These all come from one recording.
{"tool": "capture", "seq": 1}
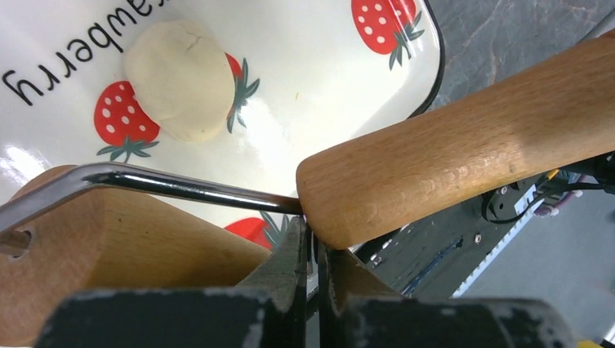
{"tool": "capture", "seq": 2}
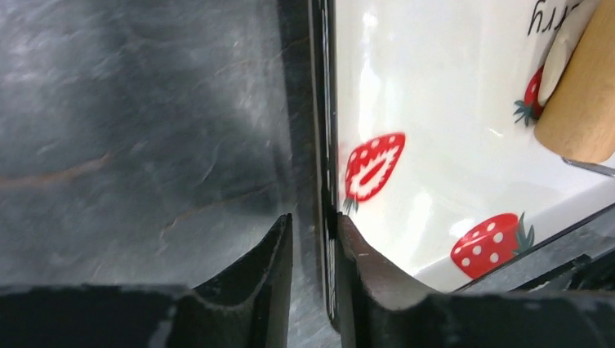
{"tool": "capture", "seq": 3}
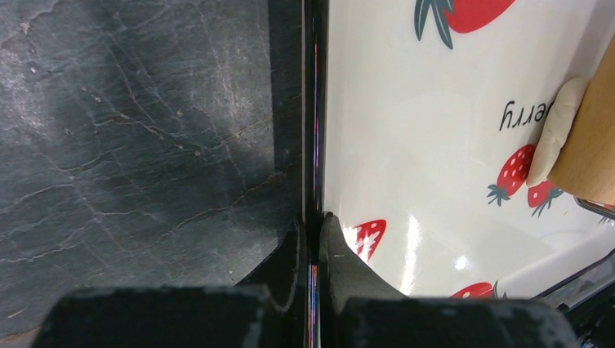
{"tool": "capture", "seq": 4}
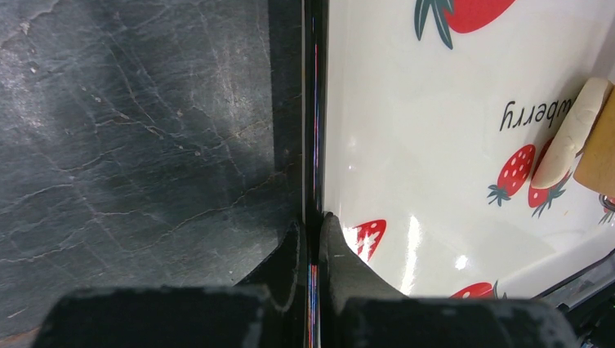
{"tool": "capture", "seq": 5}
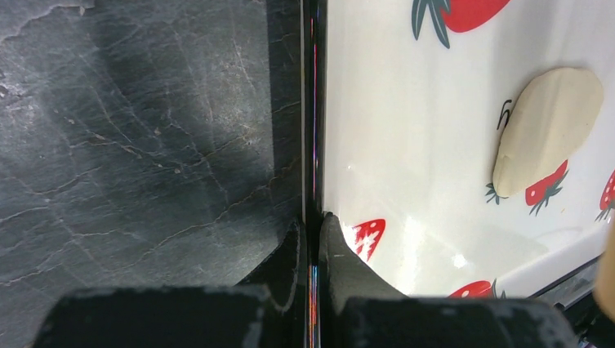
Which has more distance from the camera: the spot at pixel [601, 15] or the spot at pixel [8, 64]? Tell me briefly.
Farther: the spot at pixel [601, 15]

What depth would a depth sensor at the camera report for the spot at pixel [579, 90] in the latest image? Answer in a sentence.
I'd say 0.211 meters.

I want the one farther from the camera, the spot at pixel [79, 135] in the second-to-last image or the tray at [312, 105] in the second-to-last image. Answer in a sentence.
I think the tray at [312, 105] in the second-to-last image.

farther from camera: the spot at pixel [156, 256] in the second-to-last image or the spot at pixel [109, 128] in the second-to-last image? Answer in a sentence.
The spot at pixel [156, 256] in the second-to-last image lies farther out.

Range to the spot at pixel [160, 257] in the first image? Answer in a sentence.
It's roughly 0.090 meters from the lens.

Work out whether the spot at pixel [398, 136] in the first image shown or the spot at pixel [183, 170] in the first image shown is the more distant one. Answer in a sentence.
It would be the spot at pixel [183, 170] in the first image shown.

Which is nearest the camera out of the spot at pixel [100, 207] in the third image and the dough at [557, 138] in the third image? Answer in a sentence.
I'd say the spot at pixel [100, 207] in the third image.

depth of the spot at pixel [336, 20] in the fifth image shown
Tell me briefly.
Around 0.122 meters.

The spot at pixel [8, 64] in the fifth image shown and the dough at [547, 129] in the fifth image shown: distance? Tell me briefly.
Approximately 0.254 meters.

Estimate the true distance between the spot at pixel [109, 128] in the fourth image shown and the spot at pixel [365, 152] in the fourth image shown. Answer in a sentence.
It's about 0.095 meters.

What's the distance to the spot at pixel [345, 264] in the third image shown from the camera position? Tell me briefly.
Around 0.095 meters.

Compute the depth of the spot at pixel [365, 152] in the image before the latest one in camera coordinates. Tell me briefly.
About 0.151 meters.

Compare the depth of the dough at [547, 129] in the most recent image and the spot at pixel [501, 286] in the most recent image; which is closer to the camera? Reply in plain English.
Should be the dough at [547, 129] in the most recent image.

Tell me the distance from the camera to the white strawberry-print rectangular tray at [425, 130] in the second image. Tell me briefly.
Estimated at 0.170 meters.

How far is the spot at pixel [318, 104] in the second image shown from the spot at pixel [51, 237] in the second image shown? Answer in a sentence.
It's about 0.103 meters.

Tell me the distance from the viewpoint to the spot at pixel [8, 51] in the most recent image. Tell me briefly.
Close to 0.088 meters.

